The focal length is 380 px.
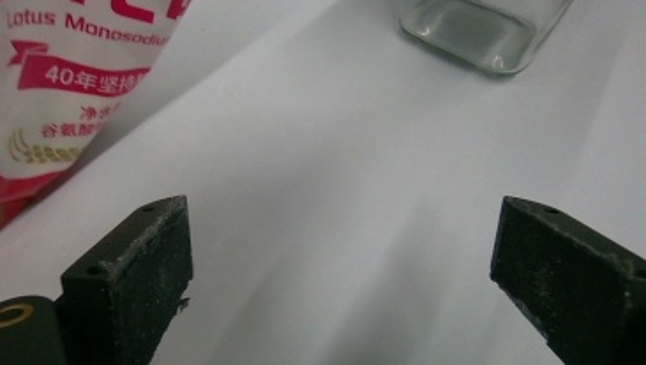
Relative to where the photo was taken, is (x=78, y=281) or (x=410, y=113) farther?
(x=410, y=113)

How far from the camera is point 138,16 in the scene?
11.1 cm

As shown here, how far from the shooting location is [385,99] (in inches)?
7.47

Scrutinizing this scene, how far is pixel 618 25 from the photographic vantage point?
0.244 m

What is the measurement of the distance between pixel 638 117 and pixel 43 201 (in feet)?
0.903

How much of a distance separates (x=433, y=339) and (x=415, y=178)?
0.214ft

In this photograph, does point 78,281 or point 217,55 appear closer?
point 78,281

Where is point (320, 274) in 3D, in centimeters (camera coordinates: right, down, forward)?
(-0.1, 3.3, 13.8)

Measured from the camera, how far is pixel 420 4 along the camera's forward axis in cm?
23.4

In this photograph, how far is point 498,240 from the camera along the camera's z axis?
9.7 cm

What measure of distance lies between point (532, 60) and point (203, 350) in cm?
21.9

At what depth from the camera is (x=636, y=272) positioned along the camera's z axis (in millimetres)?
67

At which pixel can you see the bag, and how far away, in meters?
(50, 87), 0.110 meters

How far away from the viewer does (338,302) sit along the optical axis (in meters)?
0.133

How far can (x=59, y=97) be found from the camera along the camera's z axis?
114 mm

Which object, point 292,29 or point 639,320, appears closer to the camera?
point 639,320

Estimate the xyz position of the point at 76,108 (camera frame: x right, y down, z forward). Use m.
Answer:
(-0.079, -0.024, 0.120)

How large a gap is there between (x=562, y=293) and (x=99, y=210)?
0.148 m
